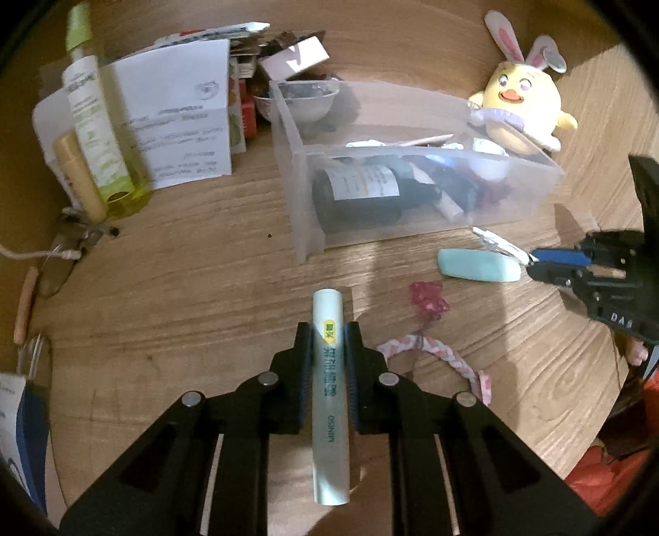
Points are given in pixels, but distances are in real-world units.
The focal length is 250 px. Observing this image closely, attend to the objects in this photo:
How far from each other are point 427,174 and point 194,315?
159 millimetres

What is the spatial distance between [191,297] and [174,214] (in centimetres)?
9.1

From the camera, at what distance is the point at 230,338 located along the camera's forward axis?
128mm

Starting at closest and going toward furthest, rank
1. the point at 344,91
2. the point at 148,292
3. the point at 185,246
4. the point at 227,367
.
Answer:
the point at 227,367
the point at 148,292
the point at 185,246
the point at 344,91

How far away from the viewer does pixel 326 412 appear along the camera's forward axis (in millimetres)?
96

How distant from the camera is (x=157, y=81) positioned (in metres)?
0.13

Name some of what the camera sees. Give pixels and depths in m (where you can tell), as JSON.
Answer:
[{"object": "green spray bottle", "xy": [95, 127]}, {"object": "pale green tube", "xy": [330, 371], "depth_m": 0.104}, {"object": "teal bottle", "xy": [478, 265], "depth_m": 0.154}, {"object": "yellow plush chick", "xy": [521, 106]}, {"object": "red wrapper", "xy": [428, 298], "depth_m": 0.151}, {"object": "pink braided hair tie", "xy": [437, 351]}]

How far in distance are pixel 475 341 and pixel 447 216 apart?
0.09 m

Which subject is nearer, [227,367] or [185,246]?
[227,367]

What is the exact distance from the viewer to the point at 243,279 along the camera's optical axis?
0.15 metres

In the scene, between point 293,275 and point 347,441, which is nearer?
point 347,441

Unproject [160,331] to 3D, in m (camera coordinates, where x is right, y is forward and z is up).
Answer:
(-0.102, 0.125, -0.039)

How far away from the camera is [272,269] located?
0.16 metres

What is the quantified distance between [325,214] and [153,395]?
0.14 m

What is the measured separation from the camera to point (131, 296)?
13.6 centimetres

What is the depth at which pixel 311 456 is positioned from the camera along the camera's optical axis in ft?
0.31

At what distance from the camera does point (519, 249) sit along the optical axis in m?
0.17

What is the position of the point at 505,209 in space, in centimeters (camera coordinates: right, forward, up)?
(16.1, 18.6, 5.2)
